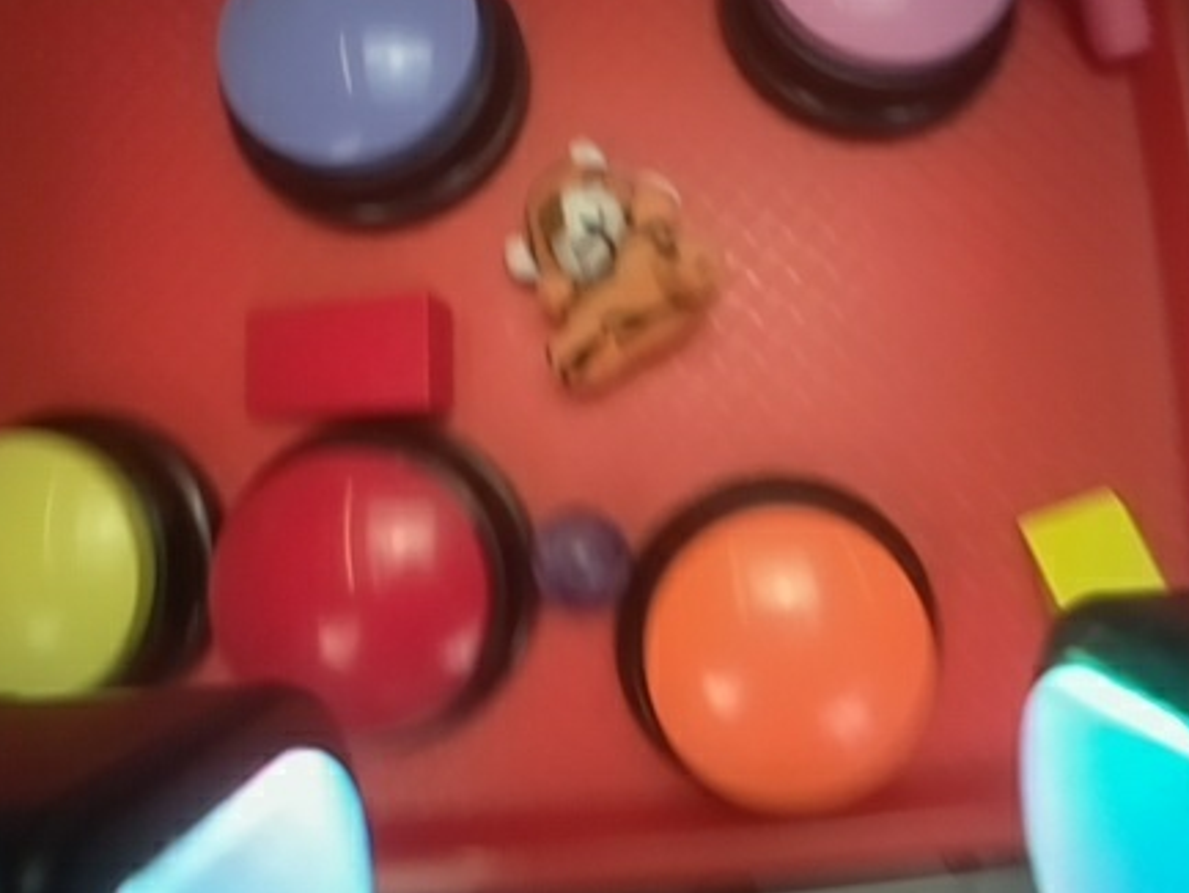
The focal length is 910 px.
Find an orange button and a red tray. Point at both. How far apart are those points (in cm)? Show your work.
Orange button: at (786, 627), depth ≈ 21.3 cm
Red tray: at (976, 325), depth ≈ 25.4 cm
Offset in the image plane ≈ 9.4 cm
Depth offset = 25.4 - 21.3 = 4.1 cm
Straight-line distance = √(offset in the image plane² + depth offset²) = √(9.4² + 4.1²) = 10.3 cm
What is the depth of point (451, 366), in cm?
24.8
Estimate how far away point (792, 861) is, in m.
0.233
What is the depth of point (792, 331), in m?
0.252
